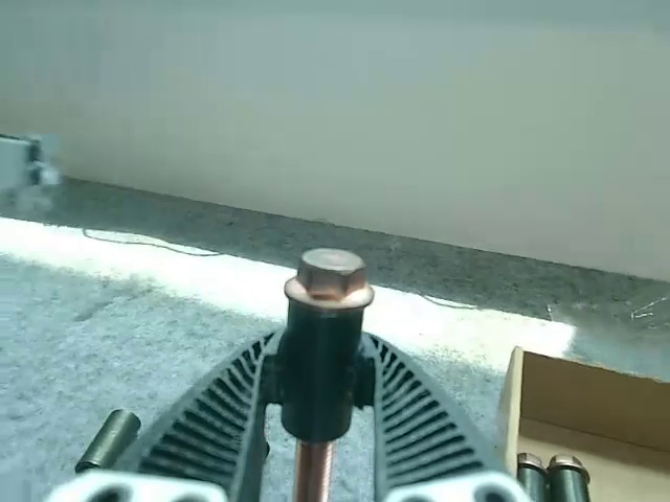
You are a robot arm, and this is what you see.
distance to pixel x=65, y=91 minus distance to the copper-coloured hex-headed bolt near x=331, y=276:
0.455m
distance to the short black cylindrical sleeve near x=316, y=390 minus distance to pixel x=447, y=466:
0.031m
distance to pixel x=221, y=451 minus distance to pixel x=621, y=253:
-0.350m
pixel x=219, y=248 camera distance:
0.458m
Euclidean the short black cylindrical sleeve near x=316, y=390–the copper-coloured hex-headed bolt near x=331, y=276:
0.029m
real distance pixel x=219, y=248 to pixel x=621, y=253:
0.376m
